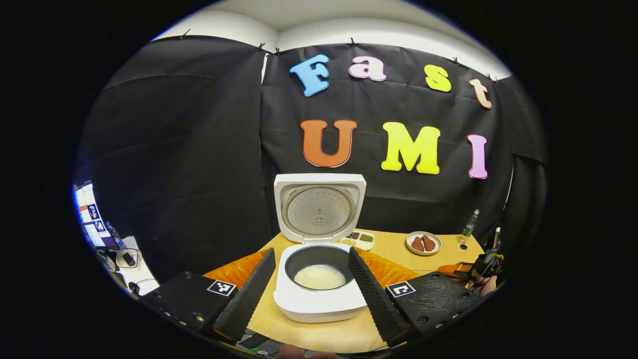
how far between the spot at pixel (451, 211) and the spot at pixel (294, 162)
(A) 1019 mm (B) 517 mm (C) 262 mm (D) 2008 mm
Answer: A
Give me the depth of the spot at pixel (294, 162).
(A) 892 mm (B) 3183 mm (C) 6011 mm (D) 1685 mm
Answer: A
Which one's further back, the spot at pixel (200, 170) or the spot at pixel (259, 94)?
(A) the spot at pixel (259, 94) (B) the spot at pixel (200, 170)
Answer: A
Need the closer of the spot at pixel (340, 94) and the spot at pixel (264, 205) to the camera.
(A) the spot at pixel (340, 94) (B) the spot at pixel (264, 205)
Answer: A
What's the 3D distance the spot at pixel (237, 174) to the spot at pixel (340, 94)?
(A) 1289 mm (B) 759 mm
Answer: B
